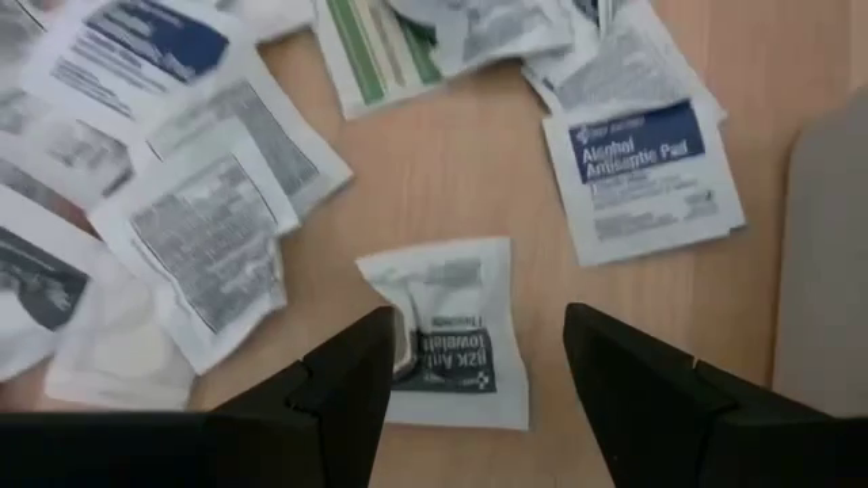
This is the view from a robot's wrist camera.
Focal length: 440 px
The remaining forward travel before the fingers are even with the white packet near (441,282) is 2.3 centimeters.
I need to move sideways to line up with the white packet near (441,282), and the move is 0.9 centimeters to the left.
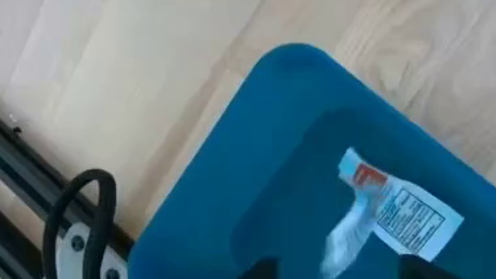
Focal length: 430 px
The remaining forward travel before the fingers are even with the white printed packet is 9.4 centimeters.
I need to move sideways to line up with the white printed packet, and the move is 3.8 centimeters to the right.
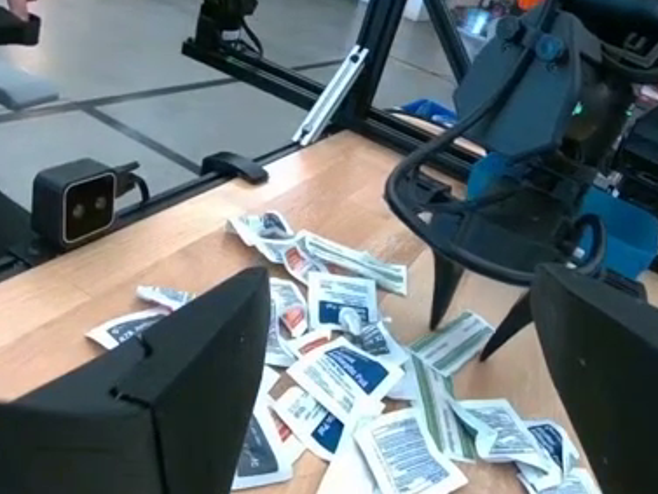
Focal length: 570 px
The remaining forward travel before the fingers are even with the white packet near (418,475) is 13.2 centimeters.
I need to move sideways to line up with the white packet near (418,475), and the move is 2.8 centimeters to the right.
